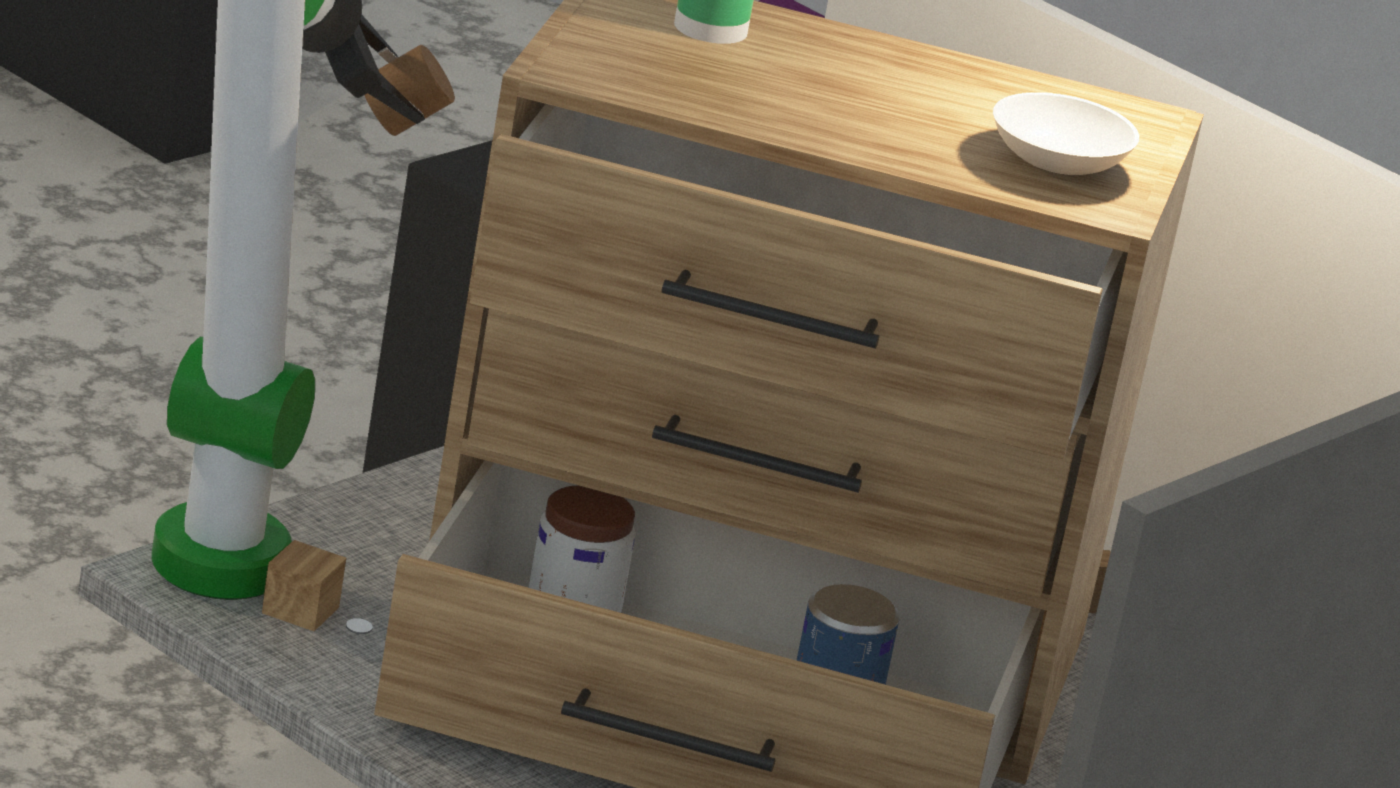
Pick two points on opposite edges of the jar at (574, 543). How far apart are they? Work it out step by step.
Actual size ~ 7.8 cm
Opposite edges: (537, 537), (631, 554)
Size in the image = sqrt((631 - 537)**2 + (554 - 537)**2) = 96 px
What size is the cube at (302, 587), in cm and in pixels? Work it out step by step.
Actual size ~ 6.4 cm
Opposite edges: (291, 622), (316, 547)
Size in the image = sqrt((316 - 291)**2 + (622 - 547)**2) = 79 px
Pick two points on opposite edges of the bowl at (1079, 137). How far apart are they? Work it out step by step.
Actual size ~ 11.0 cm
Opposite edges: (995, 121), (1133, 148)
Size in the image = sqrt((1133 - 995)**2 + (148 - 121)**2) = 141 px
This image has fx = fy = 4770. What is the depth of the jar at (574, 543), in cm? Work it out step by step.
Distance = focal length * actual size / size in the image = 4770 * 7.8 / 96 = 387.6 cm
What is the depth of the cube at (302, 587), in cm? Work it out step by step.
Distance = focal length * actual size / size in the image = 4770 * 6.4 / 79 = 386.4 cm
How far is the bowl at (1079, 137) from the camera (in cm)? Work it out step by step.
Distance = focal length * actual size / size in the image = 4770 * 11.0 / 141 = 372.1 cm
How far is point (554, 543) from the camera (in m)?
3.849
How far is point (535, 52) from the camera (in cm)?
374.7
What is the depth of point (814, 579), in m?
3.909
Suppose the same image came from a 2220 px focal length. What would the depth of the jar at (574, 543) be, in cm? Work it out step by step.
Distance = focal length * actual size / size in the image = 2220 * 7.8 / 96 = 180.4 cm
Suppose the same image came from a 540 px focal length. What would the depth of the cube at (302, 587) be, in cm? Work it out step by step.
Distance = focal length * actual size / size in the image = 540 * 6.4 / 79 = 43.7 cm
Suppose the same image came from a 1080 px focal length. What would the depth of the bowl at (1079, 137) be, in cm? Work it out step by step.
Distance = focal length * actual size / size in the image = 1080 * 11.0 / 141 = 84.3 cm
